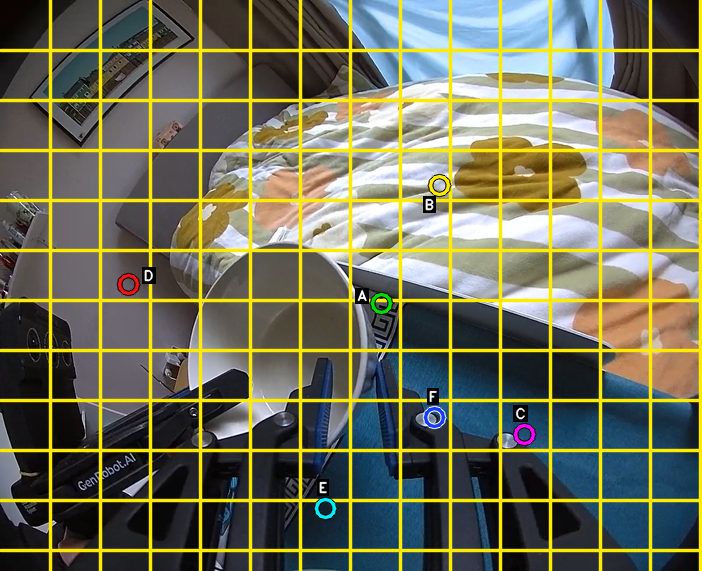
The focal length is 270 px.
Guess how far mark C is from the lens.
Close to 13.6 centimeters.
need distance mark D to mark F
The distance is about 131.8 centimeters.
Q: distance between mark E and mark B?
Somewhere around 55.8 centimeters.
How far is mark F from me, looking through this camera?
That's 7.8 centimeters.
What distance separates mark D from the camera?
It's 89.8 centimeters away.
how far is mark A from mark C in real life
approx 16.0 centimeters
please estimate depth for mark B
Close to 49.6 centimeters.
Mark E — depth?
Roughly 17.7 centimeters from the viewpoint.
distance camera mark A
Approximately 23.6 centimeters.
